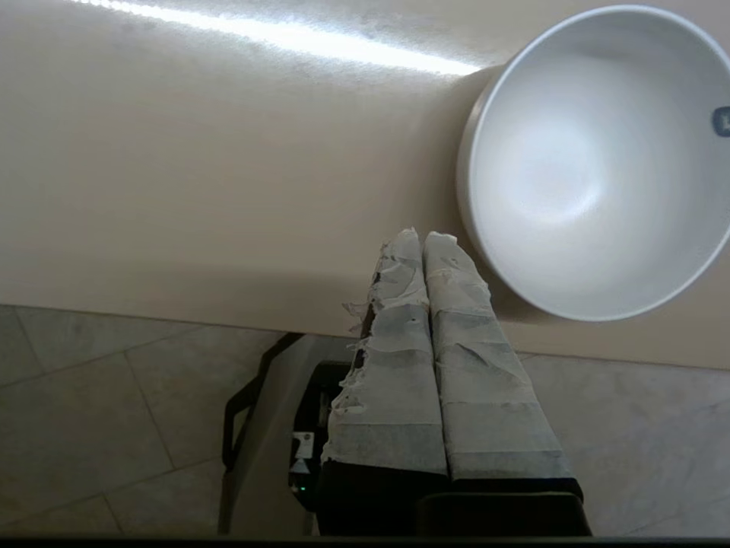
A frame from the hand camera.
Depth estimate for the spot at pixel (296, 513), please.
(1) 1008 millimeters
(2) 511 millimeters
1

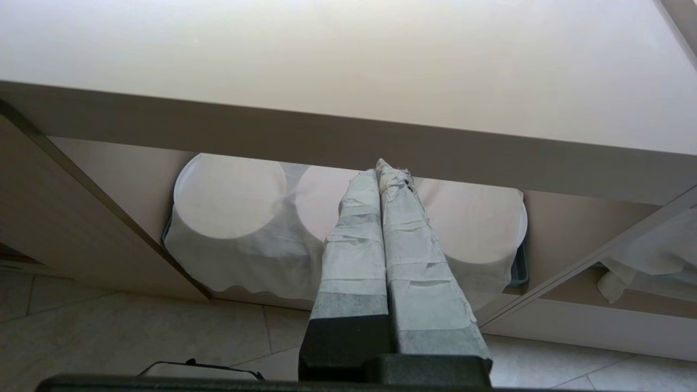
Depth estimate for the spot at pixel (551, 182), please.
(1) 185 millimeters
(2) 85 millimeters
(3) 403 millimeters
3

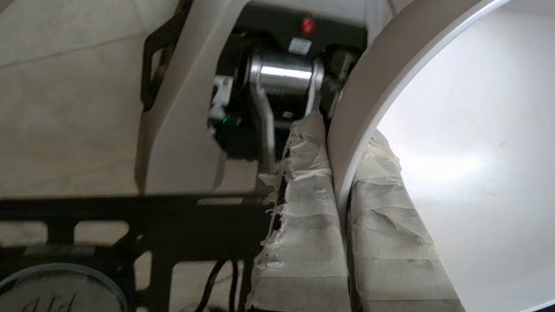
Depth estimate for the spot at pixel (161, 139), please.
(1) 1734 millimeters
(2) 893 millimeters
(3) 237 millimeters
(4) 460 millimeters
2

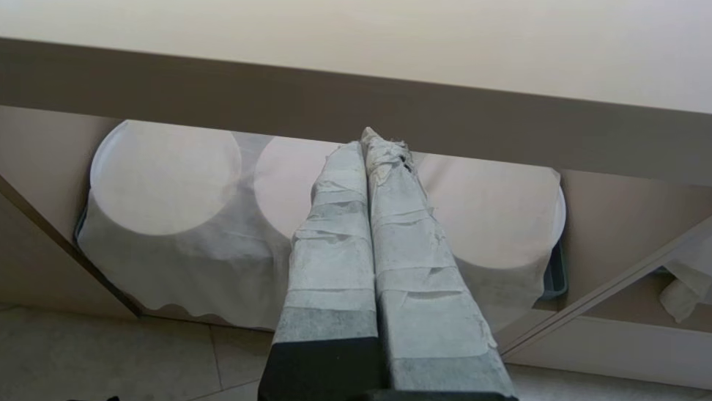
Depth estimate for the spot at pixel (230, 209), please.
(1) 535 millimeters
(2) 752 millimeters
2

